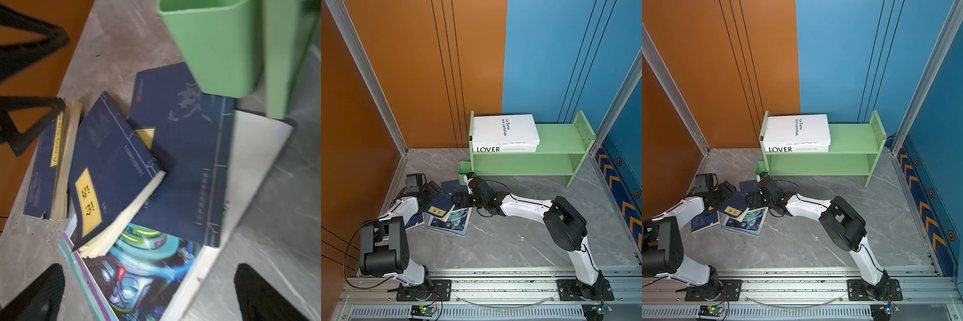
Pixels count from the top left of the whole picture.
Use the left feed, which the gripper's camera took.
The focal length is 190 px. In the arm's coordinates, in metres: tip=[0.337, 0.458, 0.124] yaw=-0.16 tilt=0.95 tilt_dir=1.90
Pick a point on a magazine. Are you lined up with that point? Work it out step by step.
Magazine: at (136, 265)
Where the gripper would land, going straight down: (205, 255)
Gap right in the picture ≈ -0.080 m
Gap up in the picture ≈ -0.012 m
Picture right, in the arm's axes = (cos(yaw), sin(yaw)) = (cos(-0.16), sin(-0.16)) = (0.987, -0.159)
Picture up, in the arm's axes = (-sin(yaw), cos(yaw)) = (0.159, 0.987)
Move = gap right · picture right + gap up · picture up = -0.080 · (0.987, -0.159) + (-0.012) · (0.159, 0.987) = (-0.081, 0.001) m
New position = tip + move = (0.337, 0.458) + (-0.081, 0.001) = (0.256, 0.459) m
Distance to move = √((-0.081)² + 0.001²) = 0.081 m
Lined up (within 0.02 m)? 0.081 ≥ 0.02, so no
